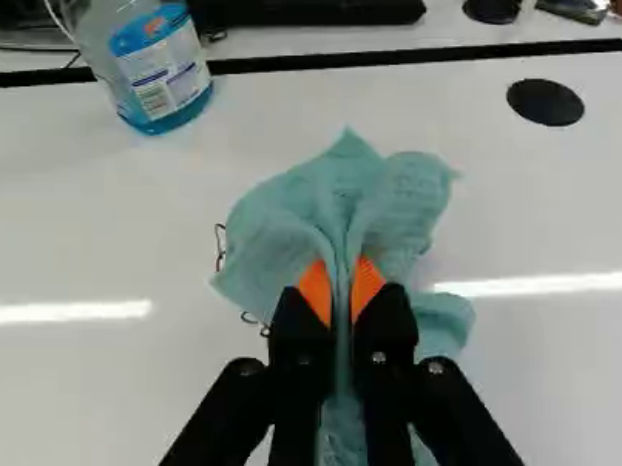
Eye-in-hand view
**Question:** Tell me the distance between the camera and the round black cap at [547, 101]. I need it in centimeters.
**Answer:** 41.6 centimetres.

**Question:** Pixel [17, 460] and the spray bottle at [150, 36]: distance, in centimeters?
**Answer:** 34.8 centimetres.

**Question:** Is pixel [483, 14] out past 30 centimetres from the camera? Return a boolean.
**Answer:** True

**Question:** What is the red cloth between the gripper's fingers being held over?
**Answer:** The cloth is teal, and it's over a white surface.

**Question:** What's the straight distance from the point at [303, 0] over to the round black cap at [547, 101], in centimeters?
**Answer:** 35.9 centimetres.

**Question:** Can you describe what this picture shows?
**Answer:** A black gripper with orange fingertips is pinching a teal cloth over a shiny white surface, with a labelled bottle of blue liquid near the back.

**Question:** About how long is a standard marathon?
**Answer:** About 42 kilometres, or 26 miles.

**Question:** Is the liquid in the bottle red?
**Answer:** No, it's blue.

